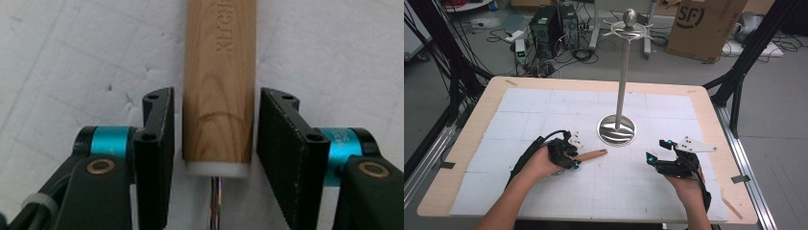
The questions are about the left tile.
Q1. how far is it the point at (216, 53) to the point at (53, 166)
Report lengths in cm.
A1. 7.0

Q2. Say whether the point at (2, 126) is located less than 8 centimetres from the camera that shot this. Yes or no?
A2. No

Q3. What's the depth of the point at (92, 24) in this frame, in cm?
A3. 11.9

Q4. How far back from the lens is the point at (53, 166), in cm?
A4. 11.3

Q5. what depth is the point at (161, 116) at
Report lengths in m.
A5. 0.080

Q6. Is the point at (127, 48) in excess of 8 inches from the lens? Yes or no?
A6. No

